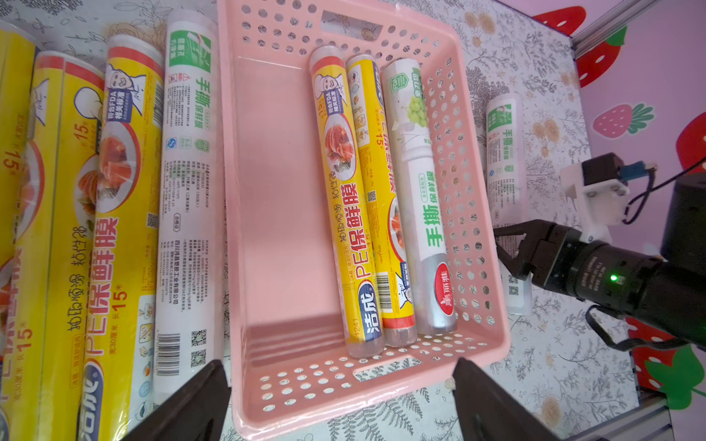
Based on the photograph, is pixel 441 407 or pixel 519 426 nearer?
pixel 519 426

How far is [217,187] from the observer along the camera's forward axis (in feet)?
0.70

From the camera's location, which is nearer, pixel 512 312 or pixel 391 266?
pixel 391 266

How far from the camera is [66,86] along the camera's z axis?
18.7 centimetres

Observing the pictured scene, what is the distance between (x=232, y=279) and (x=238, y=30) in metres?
0.23

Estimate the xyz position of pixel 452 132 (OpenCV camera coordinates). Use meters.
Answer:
(0.130, -0.107, 0.298)

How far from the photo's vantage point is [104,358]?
0.17 metres

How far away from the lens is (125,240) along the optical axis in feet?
0.61

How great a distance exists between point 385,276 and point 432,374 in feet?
0.30

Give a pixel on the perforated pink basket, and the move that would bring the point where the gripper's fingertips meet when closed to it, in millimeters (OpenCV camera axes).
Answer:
[282,405], offset (-45, 69, 82)

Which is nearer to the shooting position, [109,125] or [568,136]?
[109,125]

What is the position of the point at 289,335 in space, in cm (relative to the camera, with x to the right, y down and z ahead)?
(-5.6, 10.3, 25.0)

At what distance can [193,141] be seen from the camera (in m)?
0.20

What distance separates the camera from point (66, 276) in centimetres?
17.5

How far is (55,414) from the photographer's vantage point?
162 millimetres

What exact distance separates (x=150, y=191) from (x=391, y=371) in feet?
0.81

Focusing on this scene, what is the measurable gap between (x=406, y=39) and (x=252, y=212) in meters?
0.25

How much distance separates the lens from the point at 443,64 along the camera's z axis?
0.30 metres
